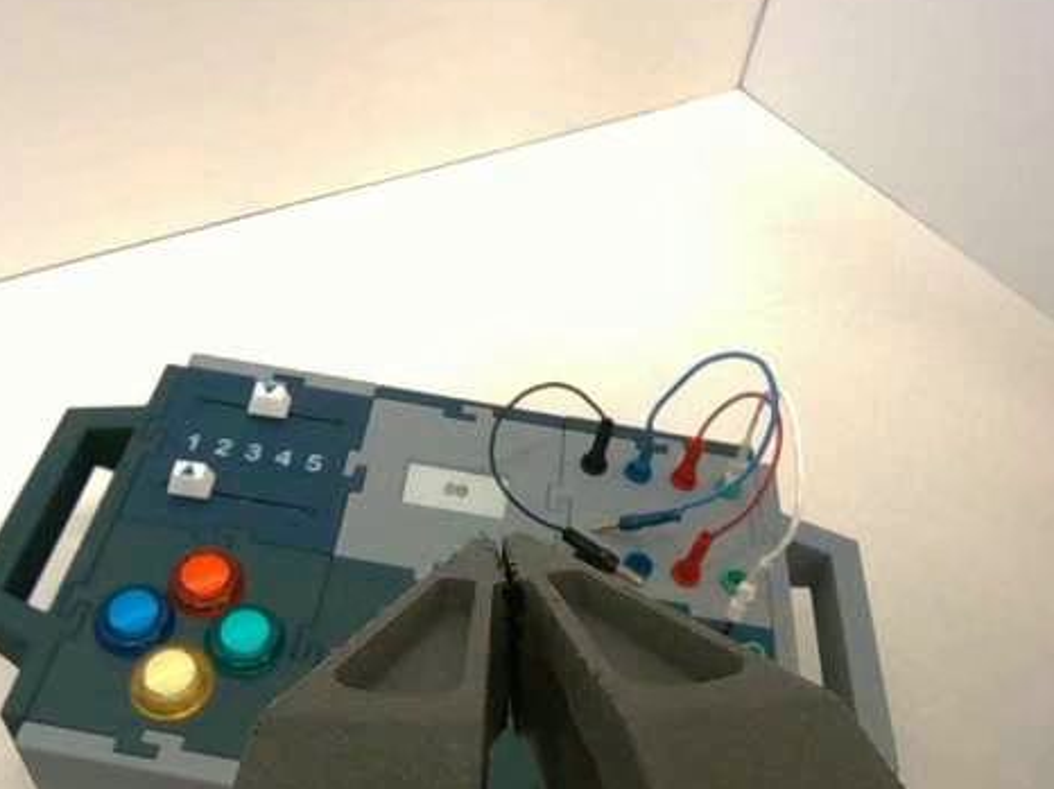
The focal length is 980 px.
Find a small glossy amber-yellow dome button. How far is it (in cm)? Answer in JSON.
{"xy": [168, 683], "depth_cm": 38.2}
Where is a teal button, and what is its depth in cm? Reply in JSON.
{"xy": [245, 638], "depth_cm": 39.9}
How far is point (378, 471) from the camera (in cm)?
47.6
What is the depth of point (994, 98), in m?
0.727
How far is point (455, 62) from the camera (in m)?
0.737
